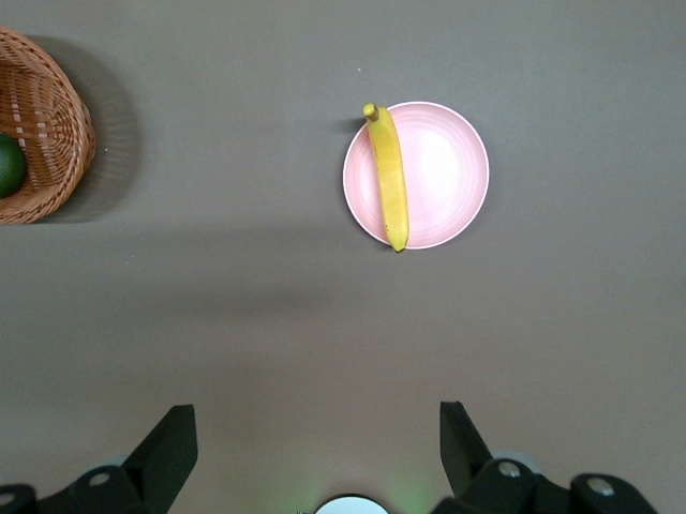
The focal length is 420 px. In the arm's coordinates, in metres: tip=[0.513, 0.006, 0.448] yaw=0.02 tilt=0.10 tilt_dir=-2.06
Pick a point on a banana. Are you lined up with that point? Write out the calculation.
Banana: at (384, 139)
Spot straight below the gripper: (350, 236)
Offset right in the image ≈ 0.045 m
Offset up in the image ≈ 0.130 m
Image right, in the arm's axes = (cos(yaw), sin(yaw)) = (cos(0.02), sin(0.02)) = (1.000, 0.020)
Image up, in the arm's axes = (-sin(yaw), cos(yaw)) = (-0.020, 1.000)
Move = offset right · image right + offset up · image up = 0.045 · (1.000, 0.020) + 0.130 · (-0.020, 1.000) = (0.042, 0.131) m
New position = tip + move = (0.513, 0.006) + (0.042, 0.131) = (0.555, 0.137) m
Distance to move = √(0.042² + 0.131²) = 0.138 m
Lined up (within 0.02 m)? 0.138 ≥ 0.02, so no
